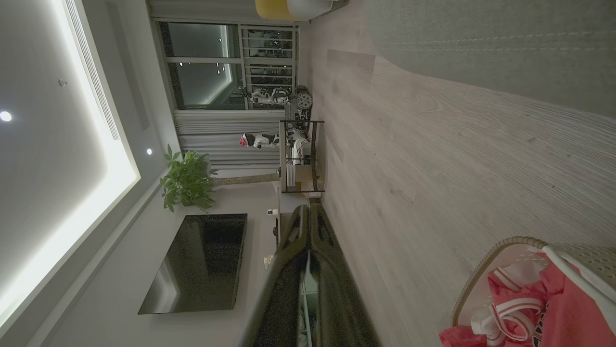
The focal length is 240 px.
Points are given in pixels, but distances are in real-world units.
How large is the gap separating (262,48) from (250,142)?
1.495m

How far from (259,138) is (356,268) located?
2.425 m

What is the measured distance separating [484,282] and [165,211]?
12.642 feet

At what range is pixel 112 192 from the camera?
3206mm

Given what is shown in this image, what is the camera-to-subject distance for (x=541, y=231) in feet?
1.488

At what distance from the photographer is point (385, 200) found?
1.139 metres

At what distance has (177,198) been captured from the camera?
11.796 feet

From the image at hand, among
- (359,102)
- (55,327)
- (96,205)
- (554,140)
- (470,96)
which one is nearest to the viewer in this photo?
(554,140)

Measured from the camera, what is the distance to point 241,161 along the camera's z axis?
4075mm

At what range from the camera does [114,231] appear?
3023 mm

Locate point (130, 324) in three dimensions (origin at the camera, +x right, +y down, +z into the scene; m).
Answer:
(-1.588, 1.354, 2.114)

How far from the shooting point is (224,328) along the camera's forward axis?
2037mm

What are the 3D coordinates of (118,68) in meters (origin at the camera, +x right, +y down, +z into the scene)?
(-2.596, -1.451, 3.241)

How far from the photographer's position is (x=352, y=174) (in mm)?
1651

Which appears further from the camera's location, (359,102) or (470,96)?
(359,102)

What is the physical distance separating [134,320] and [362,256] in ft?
7.140

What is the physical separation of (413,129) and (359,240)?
2.955 feet

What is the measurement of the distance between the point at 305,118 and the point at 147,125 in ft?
8.376

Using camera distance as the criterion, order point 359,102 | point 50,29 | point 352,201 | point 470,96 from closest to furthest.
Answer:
point 470,96 < point 359,102 < point 352,201 < point 50,29

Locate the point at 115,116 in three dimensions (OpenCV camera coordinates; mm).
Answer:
(-2528, -754, 3118)

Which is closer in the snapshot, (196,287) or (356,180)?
(356,180)

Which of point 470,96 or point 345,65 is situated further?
point 345,65

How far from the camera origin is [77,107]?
2718 millimetres
